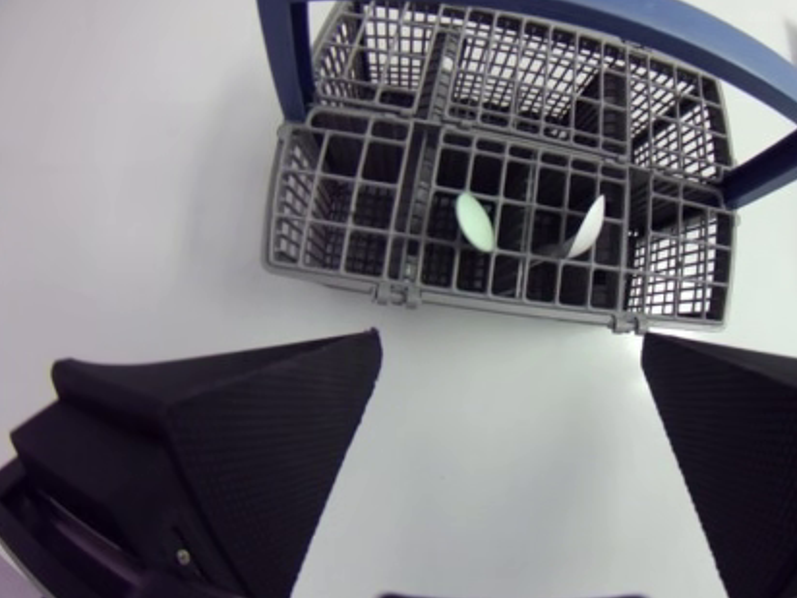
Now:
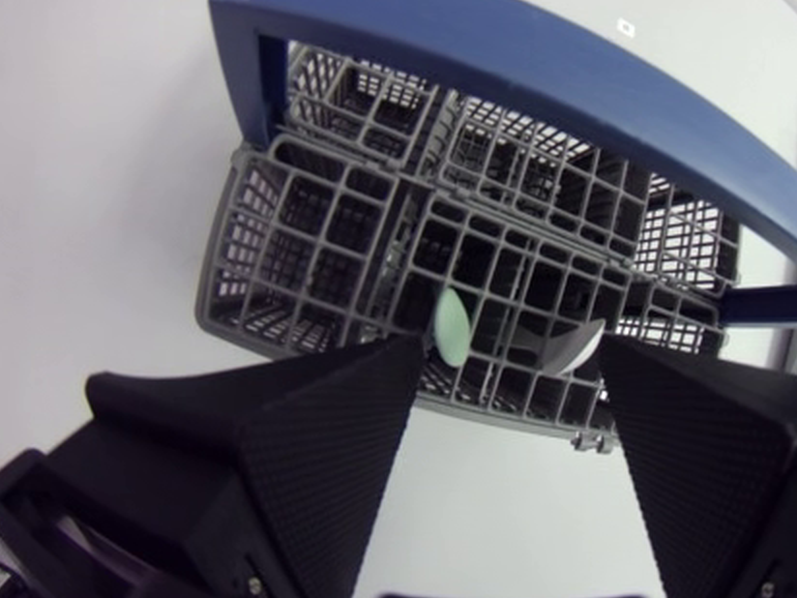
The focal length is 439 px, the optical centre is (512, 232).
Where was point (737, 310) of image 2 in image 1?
[740, 187]
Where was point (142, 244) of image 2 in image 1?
[204, 260]
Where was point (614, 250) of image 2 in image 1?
[607, 151]
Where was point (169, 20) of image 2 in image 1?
[192, 70]
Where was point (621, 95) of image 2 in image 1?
out of view
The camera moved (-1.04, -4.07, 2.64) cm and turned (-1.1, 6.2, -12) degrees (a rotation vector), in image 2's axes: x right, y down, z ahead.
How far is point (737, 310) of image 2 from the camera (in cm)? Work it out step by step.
Same point in image 1: (740, 187)
Lens distortion: too large to triangulate
Depth ≈ 18.2 cm
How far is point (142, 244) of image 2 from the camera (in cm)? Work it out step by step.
Same point in image 1: (204, 260)
Lens distortion: too large to triangulate
Depth ≈ 20.0 cm
